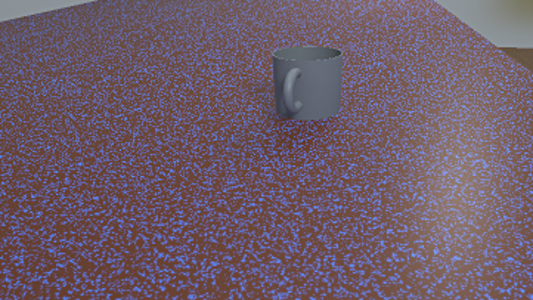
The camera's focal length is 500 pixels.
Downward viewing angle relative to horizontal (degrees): 23
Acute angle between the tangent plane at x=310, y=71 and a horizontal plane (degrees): 89
